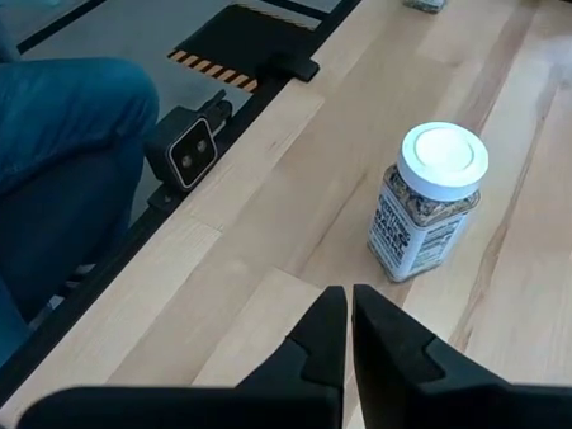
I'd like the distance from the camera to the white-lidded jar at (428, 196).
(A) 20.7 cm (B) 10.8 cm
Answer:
A
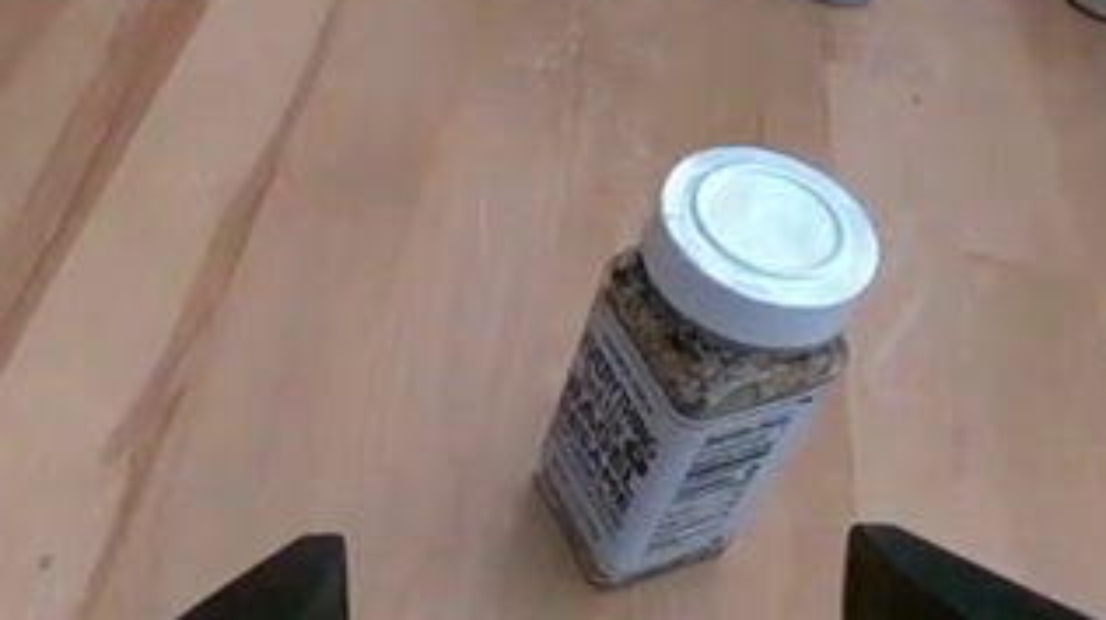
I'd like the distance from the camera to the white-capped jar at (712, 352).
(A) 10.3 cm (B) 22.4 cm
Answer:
B
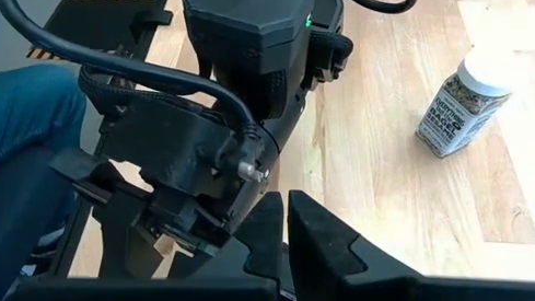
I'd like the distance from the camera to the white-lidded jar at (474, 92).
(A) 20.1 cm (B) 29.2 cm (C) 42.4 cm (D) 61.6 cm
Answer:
B
